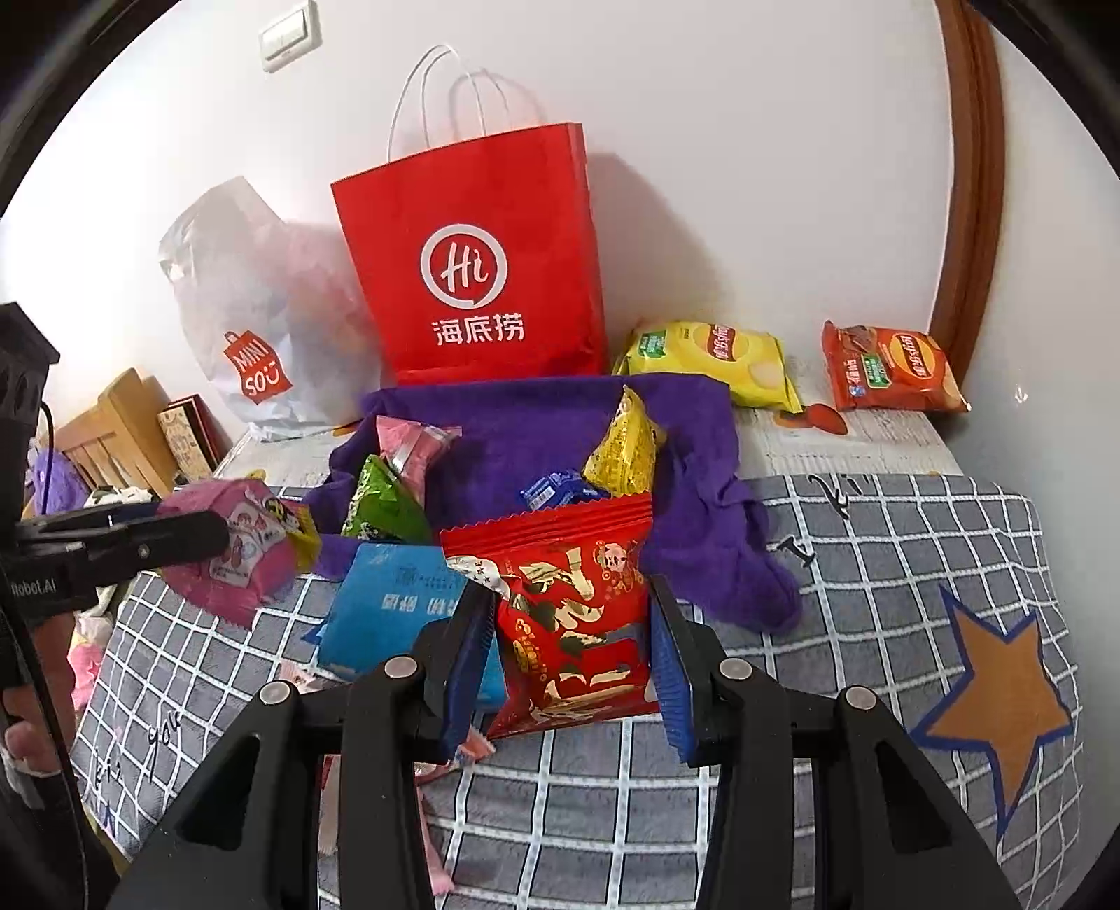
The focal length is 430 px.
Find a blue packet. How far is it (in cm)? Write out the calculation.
Pixel: (561, 488)
Edges: (520, 495), (590, 483)
Size in the image = √((590 − 520)² + (495 − 483)²) = 71 px
Physical size ≈ 5.4 cm
Depth = focal length × physical size / size in the image = 430 × 5.4 / 71 = 32.7 cm
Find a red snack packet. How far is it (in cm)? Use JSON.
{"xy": [573, 611], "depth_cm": 9.9}
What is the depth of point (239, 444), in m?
0.479
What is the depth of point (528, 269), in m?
0.341
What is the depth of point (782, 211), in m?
0.362
